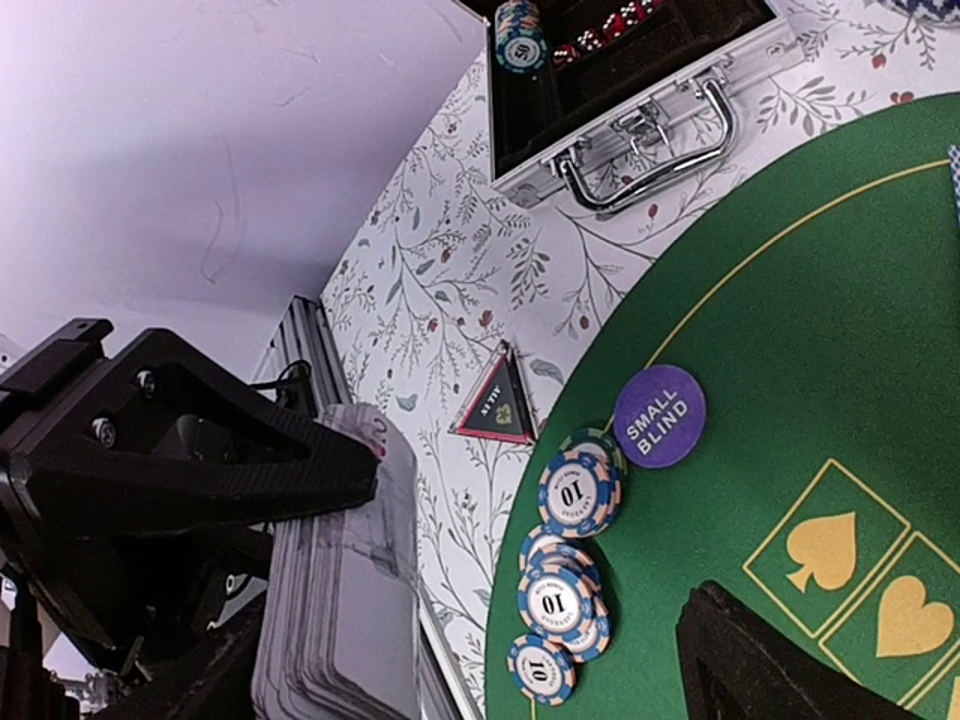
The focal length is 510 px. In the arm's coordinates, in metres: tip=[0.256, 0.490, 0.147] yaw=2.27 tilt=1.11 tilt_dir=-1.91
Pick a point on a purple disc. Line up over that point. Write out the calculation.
Purple disc: pixel (662, 405)
Where the gripper would land: (724, 581)
Offset right in the picture ≈ -0.017 m
Offset up in the picture ≈ 0.079 m
Picture right, in the arm's axes = (cos(yaw), sin(yaw)) = (cos(2.27), sin(2.27)) = (-0.644, 0.765)
Picture up, in the arm's axes = (-sin(yaw), cos(yaw)) = (-0.765, -0.644)
Move = offset right · picture right + offset up · picture up = -0.017 · (-0.644, 0.765) + 0.079 · (-0.765, -0.644) = (-0.049, -0.064) m
New position = tip + move = (0.256, 0.490) + (-0.049, -0.064) = (0.207, 0.426) m
Length of the move = √((-0.049)² + (-0.064)²) = 0.081 m
Lined up already (within 0.02 m)? 0.081 ≥ 0.02, so no
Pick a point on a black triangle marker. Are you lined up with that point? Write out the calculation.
Black triangle marker: pixel (495, 413)
Where the gripper would land: (724, 581)
Offset right in the picture ≈ -0.121 m
Offset up in the picture ≈ 0.105 m
Picture right, in the arm's axes = (cos(yaw), sin(yaw)) = (cos(2.27), sin(2.27)) = (-0.644, 0.765)
Picture up, in the arm's axes = (-sin(yaw), cos(yaw)) = (-0.765, -0.644)
Move = offset right · picture right + offset up · picture up = -0.121 · (-0.644, 0.765) + 0.105 · (-0.765, -0.644) = (-0.002, -0.160) m
New position = tip + move = (0.256, 0.490) + (-0.002, -0.160) = (0.254, 0.330) m
Length of the move = √((-0.002)² + (-0.160)²) = 0.160 m
Lined up (within 0.02 m)? 0.160 ≥ 0.02, so no
